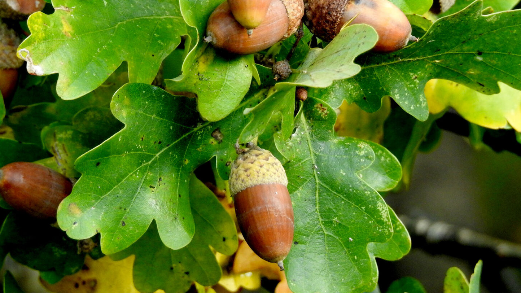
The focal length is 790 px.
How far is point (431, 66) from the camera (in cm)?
26.7
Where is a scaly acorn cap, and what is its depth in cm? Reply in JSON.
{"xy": [290, 5], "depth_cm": 23.7}
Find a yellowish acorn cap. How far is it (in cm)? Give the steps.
Position in the image: (255, 170)
Opposite edges: (229, 177), (282, 165)
Size in the image = sqrt((282 - 229)^2 + (177 - 165)^2) = 54 px
True size ≈ 1.7 cm
Depth = focal length * true size / size in the image = 790 * 1.7 / 54 = 24.9 cm
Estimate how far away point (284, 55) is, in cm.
26.5
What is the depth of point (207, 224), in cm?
28.6
